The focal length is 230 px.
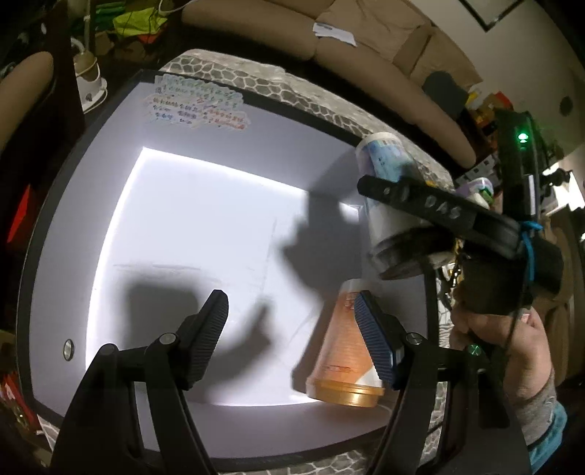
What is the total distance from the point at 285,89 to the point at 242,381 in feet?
1.596

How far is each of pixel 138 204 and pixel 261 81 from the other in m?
0.335

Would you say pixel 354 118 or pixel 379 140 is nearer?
pixel 379 140

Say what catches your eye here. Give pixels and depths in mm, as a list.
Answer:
- orange cup [344,351]: 186 mm
- large white container [205,154]: 248 mm
- colourful sticker [197,106]: 184 mm

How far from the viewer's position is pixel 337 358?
0.604 feet

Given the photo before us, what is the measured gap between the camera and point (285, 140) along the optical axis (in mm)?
229

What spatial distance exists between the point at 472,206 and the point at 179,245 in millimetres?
250

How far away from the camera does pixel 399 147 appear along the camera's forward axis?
18.1 centimetres

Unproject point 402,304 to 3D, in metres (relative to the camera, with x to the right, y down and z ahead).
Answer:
(0.120, 0.074, 0.217)

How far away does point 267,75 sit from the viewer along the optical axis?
38.7cm

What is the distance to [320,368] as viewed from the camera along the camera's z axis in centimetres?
18.8

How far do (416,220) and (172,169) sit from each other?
0.261 meters

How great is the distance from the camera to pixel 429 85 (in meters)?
1.040

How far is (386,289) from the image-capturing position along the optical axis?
0.790 feet

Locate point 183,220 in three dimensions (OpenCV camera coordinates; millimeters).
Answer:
(-118, -17, 228)

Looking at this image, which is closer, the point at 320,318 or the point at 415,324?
the point at 415,324

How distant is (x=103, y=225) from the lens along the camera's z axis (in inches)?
6.69
